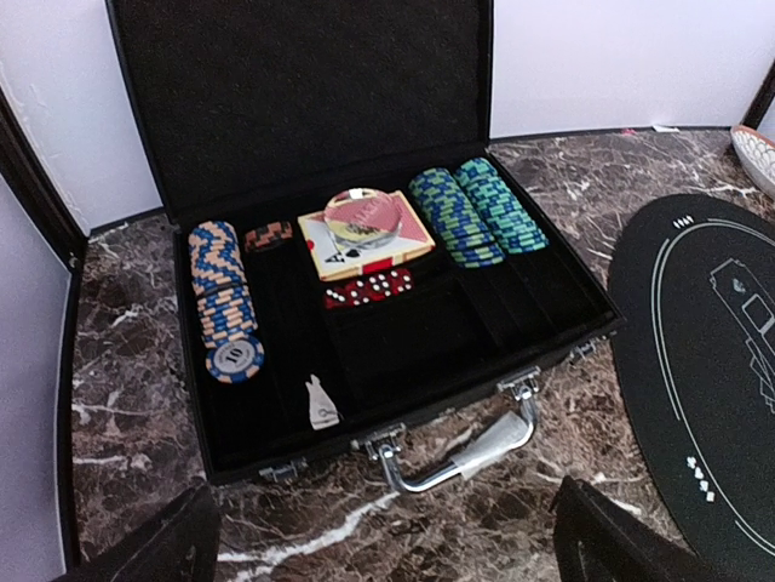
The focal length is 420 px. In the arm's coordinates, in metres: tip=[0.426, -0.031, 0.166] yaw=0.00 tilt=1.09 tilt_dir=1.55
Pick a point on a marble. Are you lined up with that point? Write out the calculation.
Marble: at (332, 524)
Going straight down, the gripper lands at: (379, 547)
Offset right in the picture ≈ -0.028 m
Offset up in the picture ≈ 0.014 m
Picture right, in the arm's axes = (cos(yaw), sin(yaw)) = (cos(0.00), sin(0.00)) = (1.000, 0.000)
Picture up, in the arm's axes = (-sin(yaw), cos(yaw)) = (0.000, 1.000)
Move = offset right · picture right + offset up · picture up = -0.028 · (1.000, 0.000) + 0.014 · (0.000, 1.000) = (-0.028, 0.014) m
New position = tip + move = (0.426, -0.031) + (-0.028, 0.014) = (0.398, -0.017) m
Distance to move = √((-0.028)² + 0.014²) = 0.031 m
Lined up (within 0.02 m)? 0.031 ≥ 0.02, so no
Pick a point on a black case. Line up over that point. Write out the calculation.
Black case: at (273, 106)
Going straight down, the gripper lands at: (379, 547)
Offset right in the picture ≈ -0.079 m
Offset up in the picture ≈ 0.277 m
Picture right, in the arm's axes = (cos(yaw), sin(yaw)) = (cos(0.00), sin(0.00)) = (1.000, 0.000)
Picture up, in the arm's axes = (-sin(yaw), cos(yaw)) = (0.000, 1.000)
Move = offset right · picture right + offset up · picture up = -0.079 · (1.000, 0.000) + 0.277 · (0.000, 1.000) = (-0.079, 0.277) m
New position = tip + move = (0.426, -0.031) + (-0.079, 0.277) = (0.347, 0.246) m
Distance to move = √((-0.079)² + 0.277²) = 0.288 m
Lined up to begin with (within 0.02 m)? 0.288 ≥ 0.02, so no
